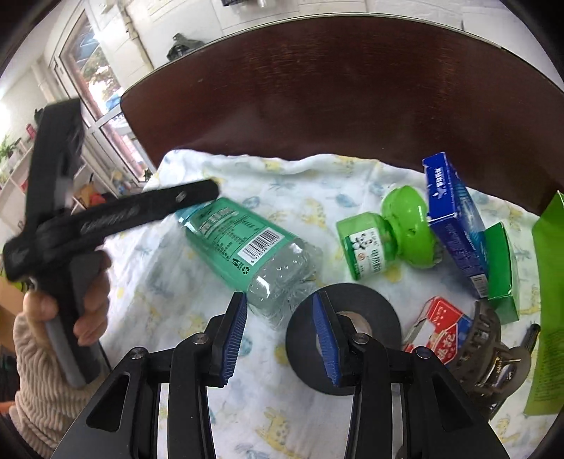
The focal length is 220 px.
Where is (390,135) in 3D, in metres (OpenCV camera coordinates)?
(0.097, -0.093, 0.157)

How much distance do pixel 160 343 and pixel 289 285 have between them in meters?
0.139

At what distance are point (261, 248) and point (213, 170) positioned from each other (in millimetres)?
180

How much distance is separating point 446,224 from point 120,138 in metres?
2.271

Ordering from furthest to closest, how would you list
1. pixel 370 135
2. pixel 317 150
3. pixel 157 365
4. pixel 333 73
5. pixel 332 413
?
pixel 317 150
pixel 370 135
pixel 333 73
pixel 332 413
pixel 157 365

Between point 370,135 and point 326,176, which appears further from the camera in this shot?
point 326,176

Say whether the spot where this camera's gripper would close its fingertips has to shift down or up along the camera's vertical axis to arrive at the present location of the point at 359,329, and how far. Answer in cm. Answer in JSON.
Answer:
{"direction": "down", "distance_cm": 1.9}

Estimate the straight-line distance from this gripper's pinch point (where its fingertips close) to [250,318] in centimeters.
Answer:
4.6

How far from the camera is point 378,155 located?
180mm

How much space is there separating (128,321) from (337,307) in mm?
214

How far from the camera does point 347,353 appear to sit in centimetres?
7.0

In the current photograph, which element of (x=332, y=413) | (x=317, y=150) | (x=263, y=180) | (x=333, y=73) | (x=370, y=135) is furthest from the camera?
(x=263, y=180)

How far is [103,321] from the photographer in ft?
0.457

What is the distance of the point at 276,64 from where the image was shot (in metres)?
0.142

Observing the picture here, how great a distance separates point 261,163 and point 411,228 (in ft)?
0.542

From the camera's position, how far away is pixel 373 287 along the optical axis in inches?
5.93

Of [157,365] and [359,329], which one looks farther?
[359,329]

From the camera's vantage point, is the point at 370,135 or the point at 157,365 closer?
the point at 157,365

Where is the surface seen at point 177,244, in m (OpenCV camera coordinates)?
(-0.116, 0.004, 0.225)

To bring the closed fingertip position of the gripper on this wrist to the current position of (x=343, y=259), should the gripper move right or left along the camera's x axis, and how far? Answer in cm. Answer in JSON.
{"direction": "right", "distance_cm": 5.0}

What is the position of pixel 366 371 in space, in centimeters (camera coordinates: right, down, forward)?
(2.8, 4.3, 5.8)

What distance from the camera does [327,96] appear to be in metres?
0.153

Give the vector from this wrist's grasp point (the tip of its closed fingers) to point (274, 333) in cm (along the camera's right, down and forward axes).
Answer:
(-0.6, 3.1, 2.0)

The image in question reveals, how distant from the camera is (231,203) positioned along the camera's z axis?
0.161 meters

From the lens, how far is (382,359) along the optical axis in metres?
0.062

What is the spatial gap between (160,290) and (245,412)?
145mm

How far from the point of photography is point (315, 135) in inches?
7.60
